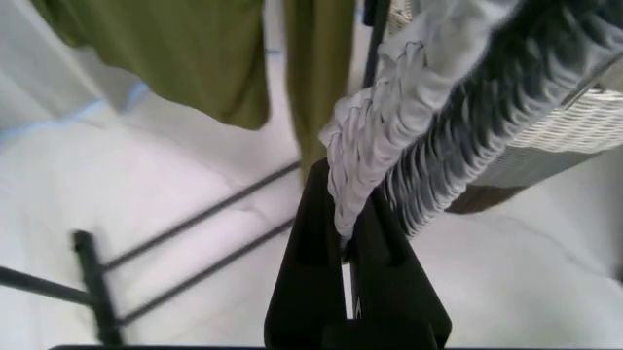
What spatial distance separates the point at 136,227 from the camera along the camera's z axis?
81.9cm

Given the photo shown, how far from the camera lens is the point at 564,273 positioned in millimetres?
754

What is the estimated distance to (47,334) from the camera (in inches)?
27.17

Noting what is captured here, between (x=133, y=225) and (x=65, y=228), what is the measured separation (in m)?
0.177

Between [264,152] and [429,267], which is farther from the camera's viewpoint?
[264,152]

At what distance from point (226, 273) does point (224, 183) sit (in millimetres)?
251

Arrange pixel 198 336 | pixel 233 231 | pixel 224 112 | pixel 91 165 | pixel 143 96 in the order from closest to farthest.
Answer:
pixel 224 112
pixel 198 336
pixel 233 231
pixel 91 165
pixel 143 96

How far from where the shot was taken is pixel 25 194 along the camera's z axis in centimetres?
87.1

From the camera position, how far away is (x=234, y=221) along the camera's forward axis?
0.821 m

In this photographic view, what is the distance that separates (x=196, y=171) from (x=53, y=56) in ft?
1.670

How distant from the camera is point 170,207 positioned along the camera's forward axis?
846 mm

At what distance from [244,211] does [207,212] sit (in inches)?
3.79

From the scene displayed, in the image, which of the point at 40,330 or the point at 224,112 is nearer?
the point at 224,112

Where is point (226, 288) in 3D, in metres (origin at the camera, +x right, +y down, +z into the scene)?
(-0.192, 0.261, 0.741)

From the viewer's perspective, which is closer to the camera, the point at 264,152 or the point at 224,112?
the point at 224,112

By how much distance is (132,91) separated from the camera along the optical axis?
1046 mm

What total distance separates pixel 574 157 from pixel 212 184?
2.694 feet

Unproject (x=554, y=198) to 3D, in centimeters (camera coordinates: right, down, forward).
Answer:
(67.5, 5.9, 85.7)

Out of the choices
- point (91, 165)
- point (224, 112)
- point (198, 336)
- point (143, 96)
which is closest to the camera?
point (224, 112)

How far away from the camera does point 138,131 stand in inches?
38.81

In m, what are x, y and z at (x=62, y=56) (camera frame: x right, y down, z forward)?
(-0.692, -0.341, 0.883)

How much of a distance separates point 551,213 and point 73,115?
4.769ft

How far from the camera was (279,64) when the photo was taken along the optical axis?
3.694 ft
